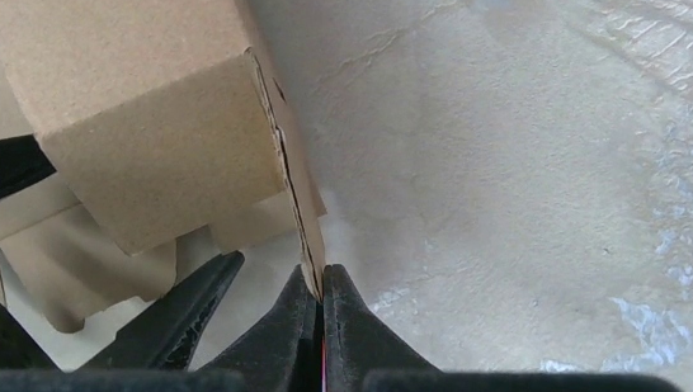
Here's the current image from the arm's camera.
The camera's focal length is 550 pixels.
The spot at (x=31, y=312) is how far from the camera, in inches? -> 9.2 in
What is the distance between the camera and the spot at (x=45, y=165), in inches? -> 6.0 in
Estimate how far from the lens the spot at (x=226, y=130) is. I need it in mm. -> 125 mm
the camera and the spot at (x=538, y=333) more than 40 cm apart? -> no
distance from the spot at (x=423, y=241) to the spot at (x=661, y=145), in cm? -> 8.9 cm
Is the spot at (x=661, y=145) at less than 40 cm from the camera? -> yes
